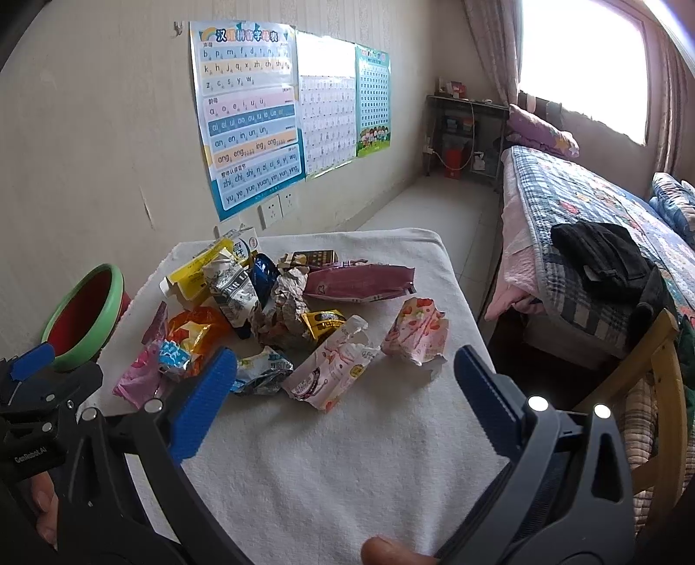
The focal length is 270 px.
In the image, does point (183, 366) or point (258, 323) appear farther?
point (258, 323)

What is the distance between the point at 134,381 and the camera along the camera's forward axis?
209mm

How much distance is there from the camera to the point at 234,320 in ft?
0.973

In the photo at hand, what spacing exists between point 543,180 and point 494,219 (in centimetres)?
84.6

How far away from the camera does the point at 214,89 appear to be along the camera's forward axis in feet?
1.687

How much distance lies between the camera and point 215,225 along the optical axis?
69.6 centimetres

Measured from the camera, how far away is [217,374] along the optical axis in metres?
0.090

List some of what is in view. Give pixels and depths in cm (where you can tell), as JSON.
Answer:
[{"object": "wooden chair", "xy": [651, 361]}, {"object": "maroon bag", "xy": [358, 283], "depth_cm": 33.6}, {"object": "strawberry wrapper", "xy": [417, 333], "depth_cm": 27.2}, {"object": "bed", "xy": [586, 204]}, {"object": "pale pink pouch", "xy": [332, 372], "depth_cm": 24.2}]

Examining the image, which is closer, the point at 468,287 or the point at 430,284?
the point at 430,284

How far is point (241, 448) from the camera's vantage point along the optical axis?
0.663ft

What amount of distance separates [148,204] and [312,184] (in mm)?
649

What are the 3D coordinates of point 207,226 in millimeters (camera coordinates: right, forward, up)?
(-386, 671, 130)

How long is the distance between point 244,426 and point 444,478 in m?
0.198

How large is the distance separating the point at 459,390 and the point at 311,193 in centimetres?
93.2

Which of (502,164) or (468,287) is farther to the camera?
(502,164)

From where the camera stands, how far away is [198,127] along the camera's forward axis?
531 millimetres

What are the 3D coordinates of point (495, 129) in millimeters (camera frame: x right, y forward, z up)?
(1317, 1823, 1250)

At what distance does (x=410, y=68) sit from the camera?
1386 mm
